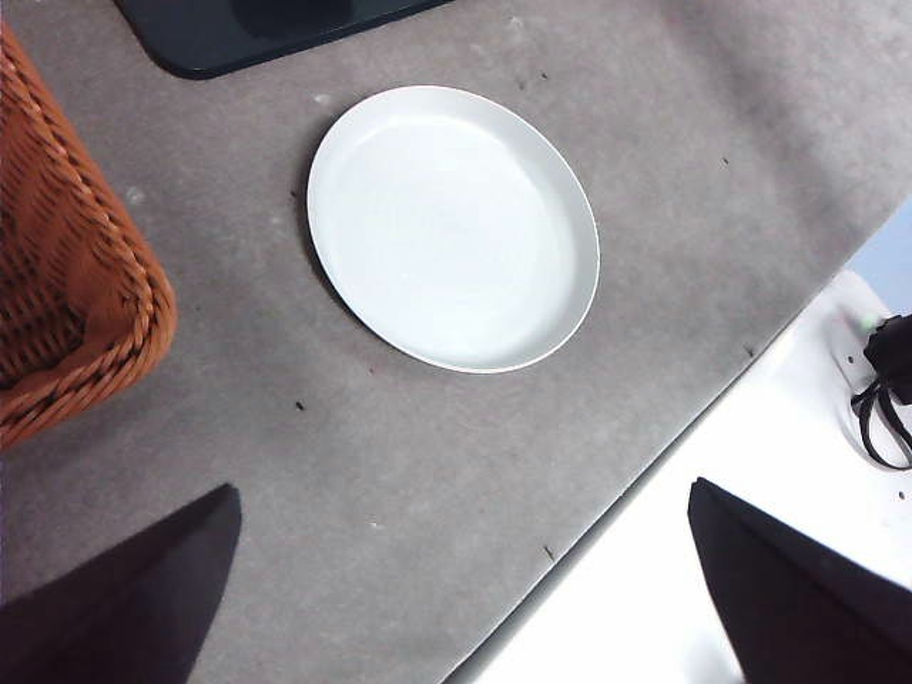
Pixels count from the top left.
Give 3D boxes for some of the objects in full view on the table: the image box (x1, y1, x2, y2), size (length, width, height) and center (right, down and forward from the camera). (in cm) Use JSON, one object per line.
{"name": "white plate", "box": [308, 87, 598, 373], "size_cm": [18.3, 17.3, 1.6], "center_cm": [0.4, -7.1, 39.7]}

